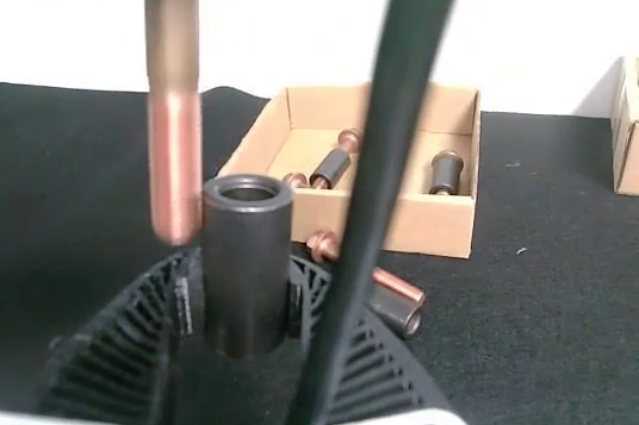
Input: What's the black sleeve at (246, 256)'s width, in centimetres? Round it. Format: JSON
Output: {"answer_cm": 2}
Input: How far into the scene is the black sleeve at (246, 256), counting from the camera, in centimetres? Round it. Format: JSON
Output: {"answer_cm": 11}
